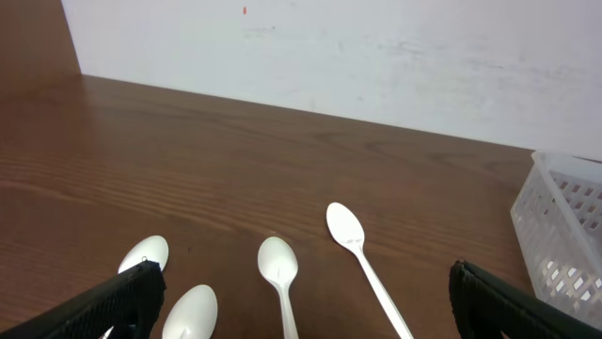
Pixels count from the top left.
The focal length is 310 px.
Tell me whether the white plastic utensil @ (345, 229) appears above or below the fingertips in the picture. Above.
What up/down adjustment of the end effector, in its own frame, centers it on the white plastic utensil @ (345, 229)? Down by 0.131m.
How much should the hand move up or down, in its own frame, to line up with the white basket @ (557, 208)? Down by 0.090m.
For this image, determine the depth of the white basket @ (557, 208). 0.294m.
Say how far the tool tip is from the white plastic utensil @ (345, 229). 0.243m.
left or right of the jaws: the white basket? Right.
